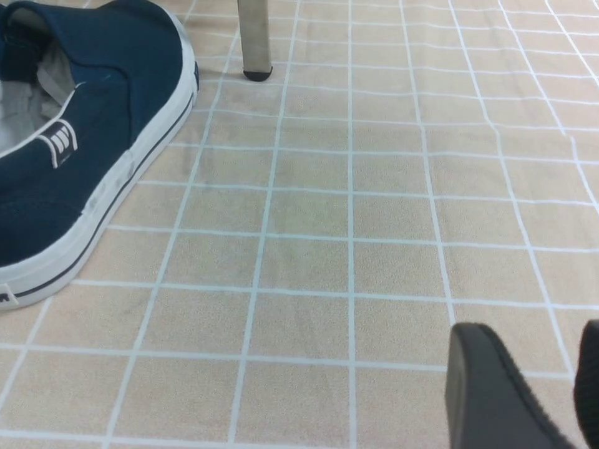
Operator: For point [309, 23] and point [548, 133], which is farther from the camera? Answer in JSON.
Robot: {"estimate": "point [309, 23]"}
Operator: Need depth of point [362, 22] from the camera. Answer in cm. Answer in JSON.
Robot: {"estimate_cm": 56.1}
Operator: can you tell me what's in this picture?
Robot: a dark navy shoe with a white sole sits on a beige tiled surface near a pale post with a dark foot, with dark gripper fingers at the bottom right.
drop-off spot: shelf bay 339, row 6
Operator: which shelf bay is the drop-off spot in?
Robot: bay 339
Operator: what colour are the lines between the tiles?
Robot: pale bluish white
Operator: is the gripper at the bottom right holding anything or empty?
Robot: looks empty
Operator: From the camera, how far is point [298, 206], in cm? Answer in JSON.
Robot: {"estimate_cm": 35.9}
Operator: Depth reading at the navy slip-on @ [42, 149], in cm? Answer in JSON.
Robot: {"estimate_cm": 27.7}
